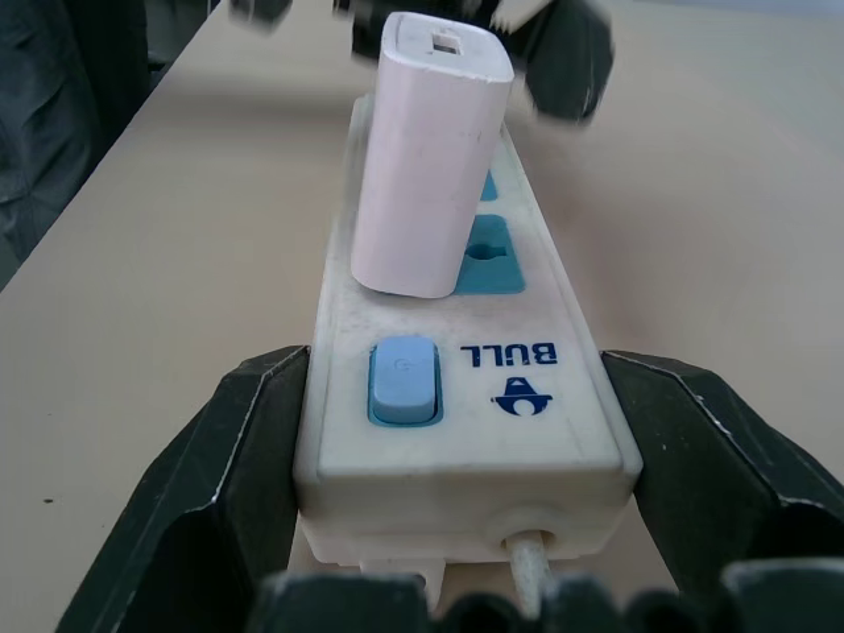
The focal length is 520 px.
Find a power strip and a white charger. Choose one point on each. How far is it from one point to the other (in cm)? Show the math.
Power strip: pixel (522, 447), depth ~ 8.1 cm
White charger: pixel (443, 69), depth ~ 8.1 cm
Difference across the image ~ 6.0 cm
Depth difference = 8.1 - 8.1 = 0.0 cm
Total distance = sqrt(difference across the image**2 + depth difference**2) = sqrt(6.0**2 + 0.0**2) = 6.0 cm
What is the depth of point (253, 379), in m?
0.080
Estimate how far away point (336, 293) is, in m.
0.109
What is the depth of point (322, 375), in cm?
9.3
